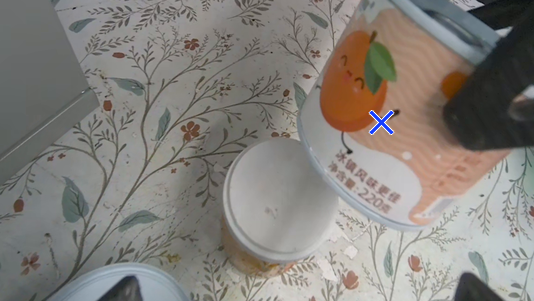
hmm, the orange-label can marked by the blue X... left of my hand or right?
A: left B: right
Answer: B
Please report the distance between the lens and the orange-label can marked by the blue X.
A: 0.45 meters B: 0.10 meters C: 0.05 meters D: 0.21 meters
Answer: B
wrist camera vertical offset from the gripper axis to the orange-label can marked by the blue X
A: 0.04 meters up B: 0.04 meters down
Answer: A
